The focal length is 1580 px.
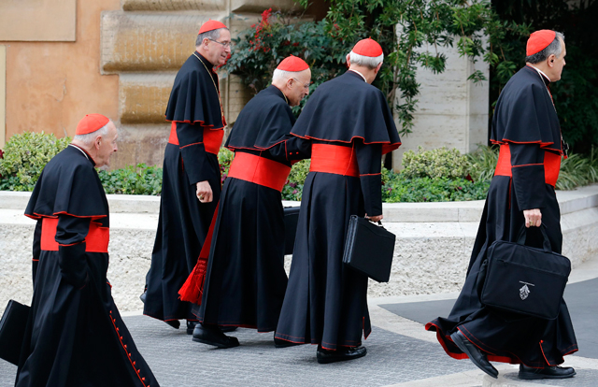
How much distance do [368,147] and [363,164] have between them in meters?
0.11

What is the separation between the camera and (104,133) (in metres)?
7.74

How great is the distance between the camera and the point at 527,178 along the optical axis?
8586mm

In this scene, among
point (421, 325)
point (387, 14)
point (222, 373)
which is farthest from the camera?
point (387, 14)

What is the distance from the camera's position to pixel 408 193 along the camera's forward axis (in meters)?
16.2

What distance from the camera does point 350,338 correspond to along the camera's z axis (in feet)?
31.9

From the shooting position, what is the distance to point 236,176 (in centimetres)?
1087

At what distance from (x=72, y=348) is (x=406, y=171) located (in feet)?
35.4

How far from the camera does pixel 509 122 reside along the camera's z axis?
8.73 m

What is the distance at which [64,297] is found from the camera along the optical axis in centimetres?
736

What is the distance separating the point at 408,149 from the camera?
64.2 feet

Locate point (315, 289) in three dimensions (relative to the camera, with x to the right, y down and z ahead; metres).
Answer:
(0.10, 0.60, 9.84)

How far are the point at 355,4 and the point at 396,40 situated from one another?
75cm

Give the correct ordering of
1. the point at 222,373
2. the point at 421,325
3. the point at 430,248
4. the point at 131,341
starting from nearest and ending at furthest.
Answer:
the point at 131,341 → the point at 222,373 → the point at 421,325 → the point at 430,248

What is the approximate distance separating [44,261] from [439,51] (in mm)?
12139

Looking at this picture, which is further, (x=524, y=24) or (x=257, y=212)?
(x=524, y=24)

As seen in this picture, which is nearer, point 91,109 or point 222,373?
point 222,373

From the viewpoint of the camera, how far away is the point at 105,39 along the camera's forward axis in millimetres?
19922

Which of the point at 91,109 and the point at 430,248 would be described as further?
the point at 91,109

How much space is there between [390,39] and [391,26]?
1069 mm

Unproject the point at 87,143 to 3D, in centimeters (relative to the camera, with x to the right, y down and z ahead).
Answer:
(-103, -24, 767)

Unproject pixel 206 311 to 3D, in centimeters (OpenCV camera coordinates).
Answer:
(-62, 79, 1055)

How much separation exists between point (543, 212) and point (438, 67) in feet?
30.6
